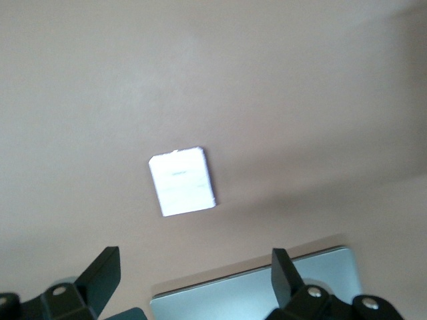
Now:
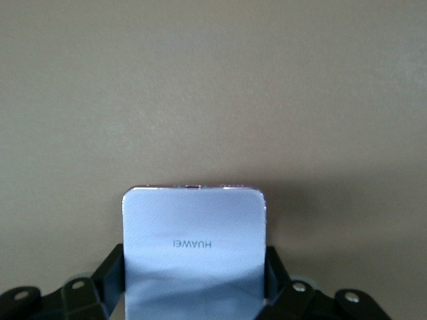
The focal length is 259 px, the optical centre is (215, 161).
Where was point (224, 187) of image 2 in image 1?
[192, 149]
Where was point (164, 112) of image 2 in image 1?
[165, 120]
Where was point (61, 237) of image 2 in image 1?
[128, 178]
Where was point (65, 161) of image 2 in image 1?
[125, 146]
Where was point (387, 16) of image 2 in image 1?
[256, 67]
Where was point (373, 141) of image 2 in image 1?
[255, 123]
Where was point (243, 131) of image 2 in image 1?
[199, 125]
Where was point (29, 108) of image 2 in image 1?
[107, 125]
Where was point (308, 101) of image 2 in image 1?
[225, 109]
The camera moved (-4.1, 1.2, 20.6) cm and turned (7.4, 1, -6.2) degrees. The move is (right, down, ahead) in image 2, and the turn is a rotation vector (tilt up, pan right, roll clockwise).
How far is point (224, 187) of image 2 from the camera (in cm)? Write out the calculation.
Same point in image 1: (192, 149)
Lens distortion: small
Without the rotation = (192, 149) rotated by (-7.4, -1, 6.2) degrees = (187, 180)
Shift in x = 187 − 224 = -37 px
Pixels from centre = 187 − 215 = -28 px
Depth = (focal length × move right − pixels from centre × move ahead) / shift = (259 × (-4.1) − (-28) × 20.6) / (-37) = (-1061.9 − (-576.8)) / (-37) = -485.1 / (-37) = 13.1 cm
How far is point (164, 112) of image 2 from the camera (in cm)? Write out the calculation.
Same point in image 1: (165, 120)
Lens distortion: small
Without the rotation = (165, 120) rotated by (-7.4, -1, 6.2) degrees = (164, 148)
Shift in y = 148 − 112 = 36 px
Pixels from centre = 148 − 161 = -13 px
Depth = (focal length × move down − pixels from centre × move ahead) / shift = (259 × 1.2 − (-13) × 20.6) / 36 = (310.8 − (-267.8)) / 36 = 578.6 / 36 = 16.1 cm
